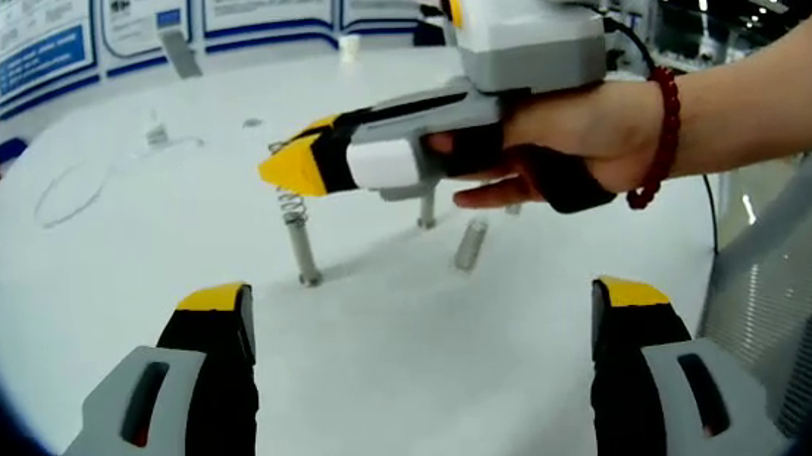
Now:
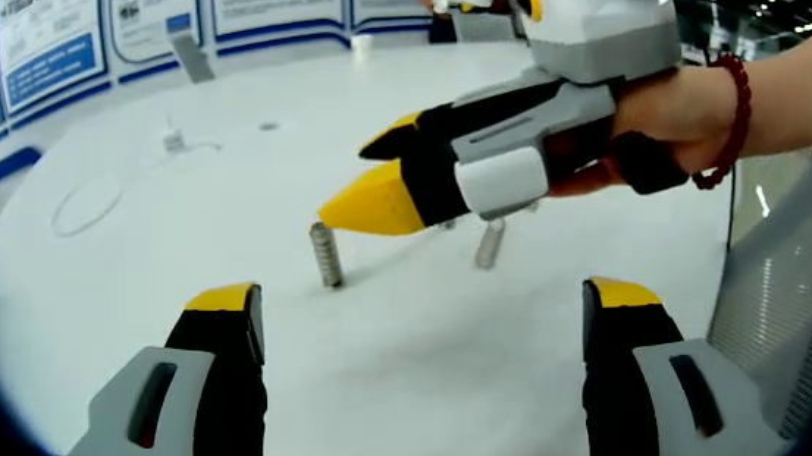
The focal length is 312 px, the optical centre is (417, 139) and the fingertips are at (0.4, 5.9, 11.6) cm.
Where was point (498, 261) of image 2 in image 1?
[477, 263]
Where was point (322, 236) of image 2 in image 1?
[297, 232]
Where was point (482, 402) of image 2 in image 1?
[469, 400]
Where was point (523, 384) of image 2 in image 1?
[509, 382]
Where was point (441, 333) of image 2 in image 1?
[420, 333]
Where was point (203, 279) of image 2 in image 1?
[189, 277]
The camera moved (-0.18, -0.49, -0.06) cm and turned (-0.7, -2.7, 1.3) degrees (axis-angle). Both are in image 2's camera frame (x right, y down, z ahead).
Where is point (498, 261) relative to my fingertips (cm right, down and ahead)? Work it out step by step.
In image 1: (477, 263)
Lens distortion: small
Corrected for the turn = (477, 263) rotated by (0.7, 2.7, -1.3) degrees = (495, 258)
Shift in x = 495 - 498 = -3 px, too small to triangulate
Estimated depth: about 22.9 cm
Right of the camera: about 6.5 cm
Down from the camera: about 9.7 cm
Offset = (right, down, depth) - fingertips = (6.5, 9.7, 22.9) - (0.4, 5.9, 11.6) = (6.1, 3.8, 11.3) cm
Between the fingers? no
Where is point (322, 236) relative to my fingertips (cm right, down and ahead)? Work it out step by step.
In image 1: (297, 232)
Lens distortion: small
Corrected for the turn = (297, 232) rotated by (0.7, 2.7, -1.3) degrees = (316, 229)
Shift in y = 229 - 236 = -7 px, too small to triangulate
Estimated depth: about 18.3 cm
Right of the camera: about -6.0 cm
Down from the camera: about 6.1 cm
Offset = (right, down, depth) - fingertips = (-6.0, 6.1, 18.3) - (0.4, 5.9, 11.6) = (-6.4, 0.2, 6.7) cm
Between the fingers? no
